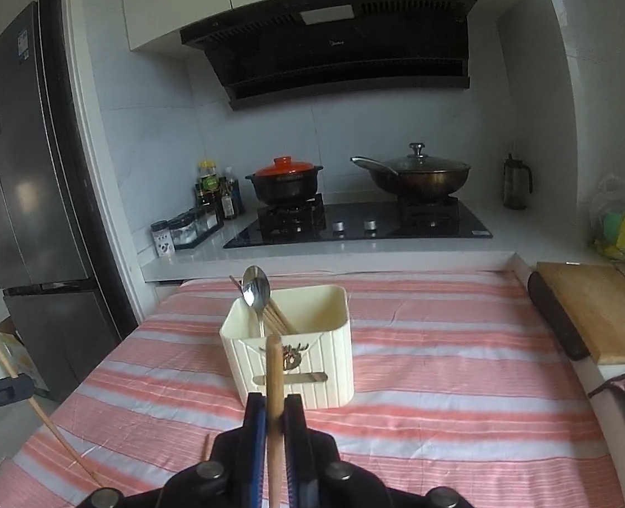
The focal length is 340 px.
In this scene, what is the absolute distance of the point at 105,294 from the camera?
3.074 feet

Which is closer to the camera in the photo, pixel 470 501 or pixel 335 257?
pixel 470 501

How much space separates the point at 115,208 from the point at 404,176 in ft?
2.625

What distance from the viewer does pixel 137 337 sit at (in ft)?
2.128

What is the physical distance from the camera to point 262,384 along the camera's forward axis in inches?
16.19

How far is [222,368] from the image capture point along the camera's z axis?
524mm

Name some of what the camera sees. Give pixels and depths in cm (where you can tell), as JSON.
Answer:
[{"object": "fridge", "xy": [23, 205], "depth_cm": 90.0}, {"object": "cream utensil holder", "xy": [295, 343], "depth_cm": 38.7}, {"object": "wooden cutting board", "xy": [606, 311]}, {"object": "spoon", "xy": [255, 285], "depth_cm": 47.7}]

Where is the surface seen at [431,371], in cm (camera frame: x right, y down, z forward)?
(17.8, 16.4, 45.7)

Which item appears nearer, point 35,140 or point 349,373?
point 349,373

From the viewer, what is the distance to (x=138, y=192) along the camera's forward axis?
0.956m

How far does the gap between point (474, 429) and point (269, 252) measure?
66.7 centimetres

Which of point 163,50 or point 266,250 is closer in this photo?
point 266,250

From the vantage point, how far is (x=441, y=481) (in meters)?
0.291

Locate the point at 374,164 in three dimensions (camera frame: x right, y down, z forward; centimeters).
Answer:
(15.0, -21.7, 79.3)

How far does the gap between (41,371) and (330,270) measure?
162.3 cm

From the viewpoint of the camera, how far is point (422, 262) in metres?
0.775

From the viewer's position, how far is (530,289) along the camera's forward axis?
59.2cm

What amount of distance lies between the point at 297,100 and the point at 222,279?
0.785 meters
